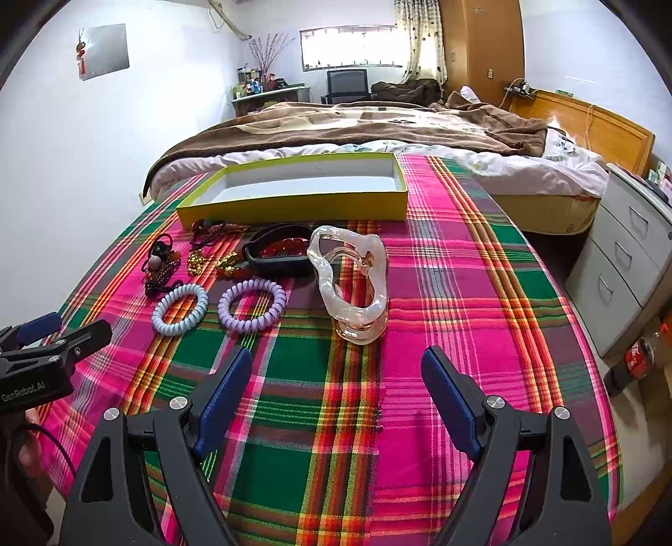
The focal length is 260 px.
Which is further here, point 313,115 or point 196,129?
point 196,129

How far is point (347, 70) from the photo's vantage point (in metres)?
2.044

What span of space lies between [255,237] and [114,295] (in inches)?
7.36

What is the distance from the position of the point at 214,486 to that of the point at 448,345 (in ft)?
0.530

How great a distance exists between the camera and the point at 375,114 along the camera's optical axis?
1.189 meters

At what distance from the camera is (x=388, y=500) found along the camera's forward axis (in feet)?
0.287

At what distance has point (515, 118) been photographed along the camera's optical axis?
0.983 meters

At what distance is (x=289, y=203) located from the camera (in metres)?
0.257

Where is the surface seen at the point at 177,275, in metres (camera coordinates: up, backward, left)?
(0.006, -0.228, 0.158)

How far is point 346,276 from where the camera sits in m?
0.206

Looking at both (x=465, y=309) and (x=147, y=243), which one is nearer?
(x=465, y=309)

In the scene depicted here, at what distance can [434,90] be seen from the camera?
6.271ft

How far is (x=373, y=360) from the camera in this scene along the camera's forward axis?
148mm

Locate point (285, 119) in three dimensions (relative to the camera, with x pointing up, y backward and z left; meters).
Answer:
(0.733, -0.984, 0.217)

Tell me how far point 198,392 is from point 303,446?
0.068m

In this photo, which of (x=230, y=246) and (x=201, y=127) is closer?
(x=230, y=246)

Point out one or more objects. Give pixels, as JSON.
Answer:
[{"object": "red-labelled bottle", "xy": [639, 353]}]
